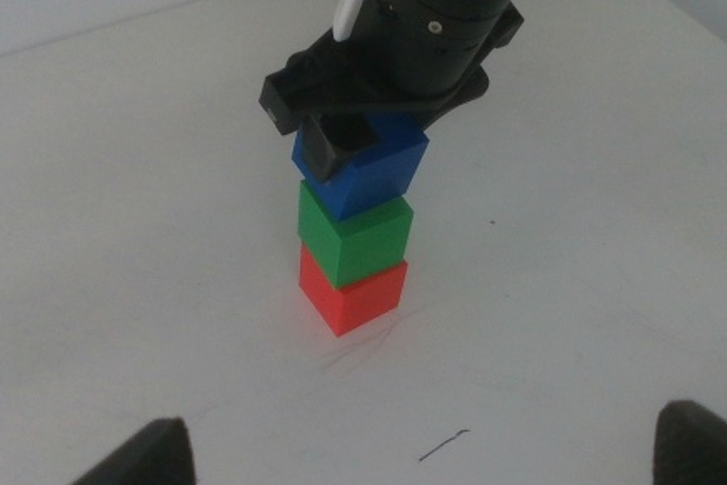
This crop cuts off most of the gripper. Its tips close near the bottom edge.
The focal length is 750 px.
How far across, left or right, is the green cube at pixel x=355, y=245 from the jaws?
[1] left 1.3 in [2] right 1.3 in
1
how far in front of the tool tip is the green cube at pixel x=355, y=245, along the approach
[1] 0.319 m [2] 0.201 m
1
